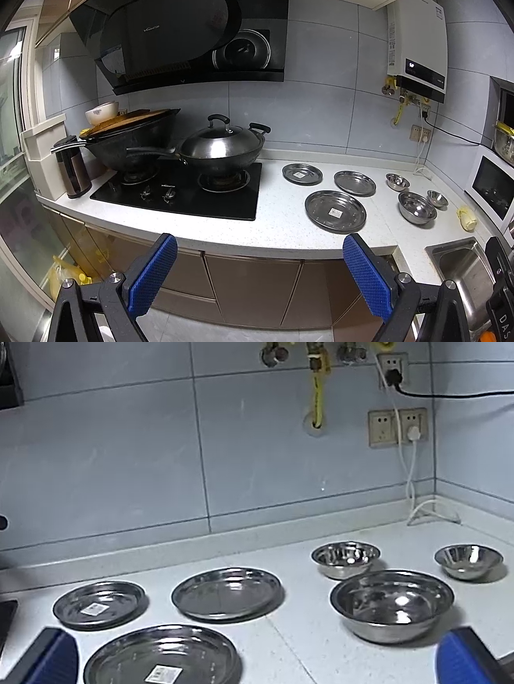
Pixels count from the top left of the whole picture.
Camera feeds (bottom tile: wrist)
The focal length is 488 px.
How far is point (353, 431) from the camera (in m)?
1.054
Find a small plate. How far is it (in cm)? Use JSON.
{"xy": [99, 603], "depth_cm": 80.6}
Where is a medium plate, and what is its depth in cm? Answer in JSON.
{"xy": [227, 593], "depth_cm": 81.1}
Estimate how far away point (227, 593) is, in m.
0.811
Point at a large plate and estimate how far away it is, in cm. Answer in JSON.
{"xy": [162, 671], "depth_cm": 59.9}
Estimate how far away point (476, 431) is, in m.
0.982
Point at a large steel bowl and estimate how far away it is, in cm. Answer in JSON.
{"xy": [391, 604], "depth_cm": 69.5}
